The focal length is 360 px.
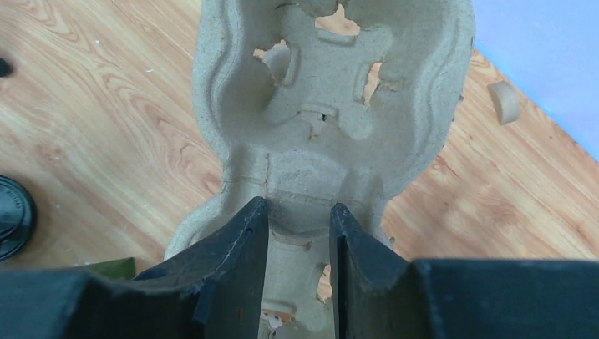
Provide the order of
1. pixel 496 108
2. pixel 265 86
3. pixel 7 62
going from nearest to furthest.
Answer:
pixel 265 86 → pixel 7 62 → pixel 496 108

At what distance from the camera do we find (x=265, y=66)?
158mm

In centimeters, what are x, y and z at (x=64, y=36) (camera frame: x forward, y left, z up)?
(39.8, 25.8, 14.7)

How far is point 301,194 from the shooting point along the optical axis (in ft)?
0.48

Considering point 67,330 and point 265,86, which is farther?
point 265,86

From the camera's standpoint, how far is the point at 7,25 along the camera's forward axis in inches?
15.47

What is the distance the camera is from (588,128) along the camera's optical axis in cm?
42.5

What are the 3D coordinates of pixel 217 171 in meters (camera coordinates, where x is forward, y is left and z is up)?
(0.407, 0.091, -0.002)

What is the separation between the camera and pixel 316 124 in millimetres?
166

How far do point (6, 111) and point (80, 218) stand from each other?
0.14 metres

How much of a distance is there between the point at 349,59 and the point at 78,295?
0.513ft

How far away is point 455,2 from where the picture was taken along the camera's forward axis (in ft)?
0.43

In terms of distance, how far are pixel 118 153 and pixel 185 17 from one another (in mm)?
172

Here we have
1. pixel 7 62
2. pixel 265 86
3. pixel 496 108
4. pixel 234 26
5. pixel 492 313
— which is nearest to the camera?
pixel 492 313

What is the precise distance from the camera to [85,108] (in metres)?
0.40

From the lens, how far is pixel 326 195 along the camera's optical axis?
14.6 cm

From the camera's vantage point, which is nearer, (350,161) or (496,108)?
(350,161)

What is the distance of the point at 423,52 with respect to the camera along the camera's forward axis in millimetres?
140

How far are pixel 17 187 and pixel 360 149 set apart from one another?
1.240 ft

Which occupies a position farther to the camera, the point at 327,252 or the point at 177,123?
the point at 177,123

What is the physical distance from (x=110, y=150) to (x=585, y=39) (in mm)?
505

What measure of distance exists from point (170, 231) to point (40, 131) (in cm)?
17.4

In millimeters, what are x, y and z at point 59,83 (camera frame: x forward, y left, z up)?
(395, 260, 93)
